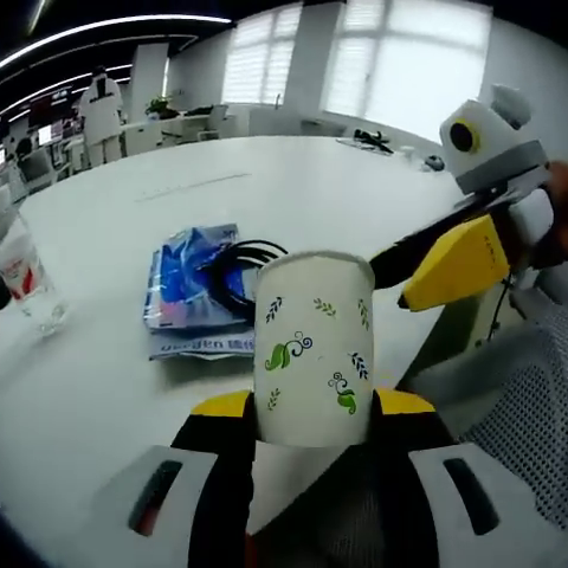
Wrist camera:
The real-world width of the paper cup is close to 5 cm.
